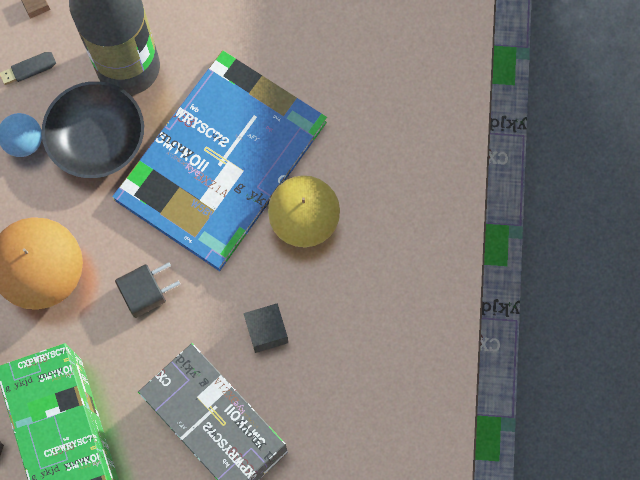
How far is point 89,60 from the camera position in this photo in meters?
1.254

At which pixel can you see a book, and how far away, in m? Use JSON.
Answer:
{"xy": [220, 160], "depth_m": 1.213}

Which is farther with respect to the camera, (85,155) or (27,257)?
(85,155)

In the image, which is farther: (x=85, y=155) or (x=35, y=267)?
(x=85, y=155)

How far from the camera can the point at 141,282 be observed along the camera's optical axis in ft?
3.849

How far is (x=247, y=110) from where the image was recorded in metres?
1.226

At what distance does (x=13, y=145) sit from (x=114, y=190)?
0.098m

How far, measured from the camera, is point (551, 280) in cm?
154.9

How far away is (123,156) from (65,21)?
151 mm

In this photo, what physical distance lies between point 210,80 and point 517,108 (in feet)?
2.474

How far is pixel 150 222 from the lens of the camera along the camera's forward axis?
1.212m

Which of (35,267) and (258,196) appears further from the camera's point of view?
(258,196)

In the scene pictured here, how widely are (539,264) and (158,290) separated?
25.05 inches

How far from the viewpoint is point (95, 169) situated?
1.216 m

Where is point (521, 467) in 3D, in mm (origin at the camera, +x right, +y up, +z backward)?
(254, -286, -1683)

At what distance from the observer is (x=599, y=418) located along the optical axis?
3.964ft

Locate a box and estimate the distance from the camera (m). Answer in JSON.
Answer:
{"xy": [213, 418], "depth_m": 1.096}

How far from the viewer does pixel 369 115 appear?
1240 mm

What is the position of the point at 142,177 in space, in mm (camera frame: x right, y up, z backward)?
(-161, 57, -1209)
